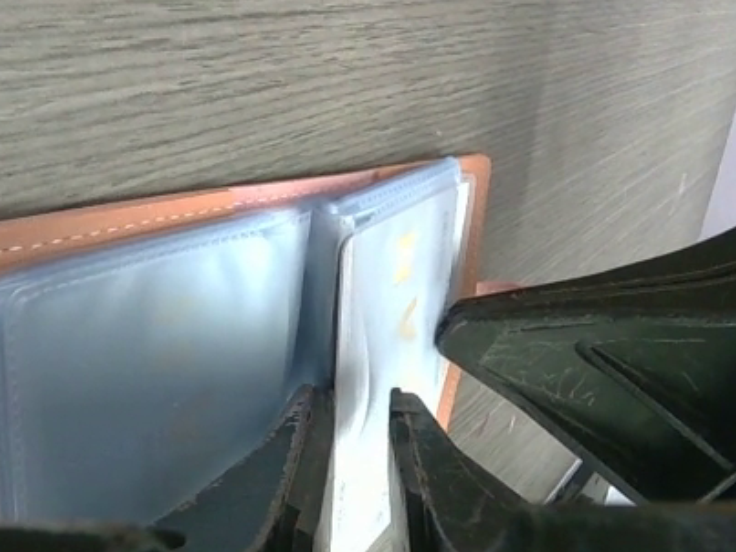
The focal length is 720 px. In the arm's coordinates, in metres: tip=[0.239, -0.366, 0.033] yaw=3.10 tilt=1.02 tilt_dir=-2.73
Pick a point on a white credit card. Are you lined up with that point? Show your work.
White credit card: pixel (360, 494)
Going straight down, the gripper lands at: (294, 376)
Gap right in the picture ≈ 0.013 m
Gap up in the picture ≈ -0.041 m
Picture right, in the arm's axes = (cos(yaw), sin(yaw)) = (cos(3.10), sin(3.10)) = (-0.999, 0.042)
Picture up, in the arm's axes = (-sin(yaw), cos(yaw)) = (-0.042, -0.999)
Move = gap right · picture right + gap up · picture up = 0.013 · (-0.999, 0.042) + (-0.041) · (-0.042, -0.999) = (-0.011, 0.042) m
New position = tip + move = (0.239, -0.366) + (-0.011, 0.042) = (0.228, -0.324) m
Distance to move = √((-0.011)² + 0.042²) = 0.043 m
Lined up (within 0.02 m)? 0.043 ≥ 0.02, so no
